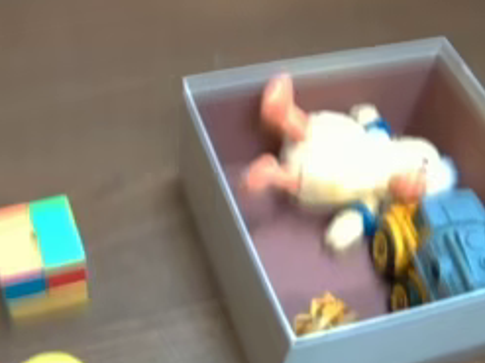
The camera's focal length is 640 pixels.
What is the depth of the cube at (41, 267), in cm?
38.9
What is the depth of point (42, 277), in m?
0.371
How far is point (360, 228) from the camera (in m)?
0.436
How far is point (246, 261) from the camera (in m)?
0.349
